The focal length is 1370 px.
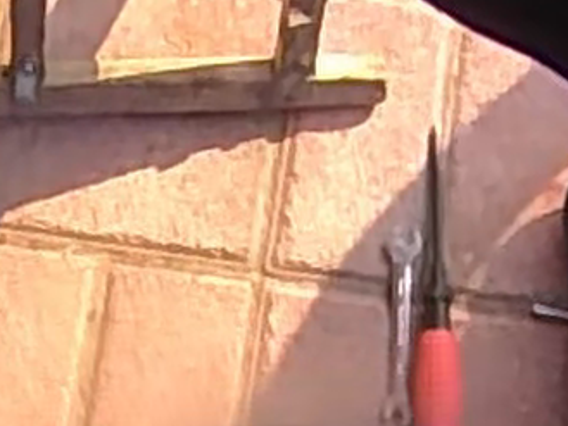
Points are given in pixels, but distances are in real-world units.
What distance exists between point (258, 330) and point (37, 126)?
19.4cm

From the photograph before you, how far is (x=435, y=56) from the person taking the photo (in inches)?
34.87

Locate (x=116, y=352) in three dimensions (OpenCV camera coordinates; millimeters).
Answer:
(-104, 87, 843)

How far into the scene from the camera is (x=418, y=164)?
2.855 feet

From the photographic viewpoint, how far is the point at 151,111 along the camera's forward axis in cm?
86.6

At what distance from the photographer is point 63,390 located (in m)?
0.836

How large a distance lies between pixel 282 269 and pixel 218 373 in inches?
2.98

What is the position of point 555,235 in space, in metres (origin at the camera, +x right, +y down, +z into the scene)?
(0.167, 0.014, 0.854)

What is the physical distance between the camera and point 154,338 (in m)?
0.845

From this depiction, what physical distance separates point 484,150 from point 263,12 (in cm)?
16.8

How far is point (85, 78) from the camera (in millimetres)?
868

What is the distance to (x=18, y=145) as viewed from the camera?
0.870 meters

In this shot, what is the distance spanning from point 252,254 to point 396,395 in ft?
0.407

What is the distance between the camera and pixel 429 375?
81.6 cm

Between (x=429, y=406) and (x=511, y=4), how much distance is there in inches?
15.35

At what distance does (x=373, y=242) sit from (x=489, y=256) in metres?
0.071

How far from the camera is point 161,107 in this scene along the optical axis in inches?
34.07

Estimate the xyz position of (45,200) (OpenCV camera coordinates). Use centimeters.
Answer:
(-15.1, -0.8, 86.2)
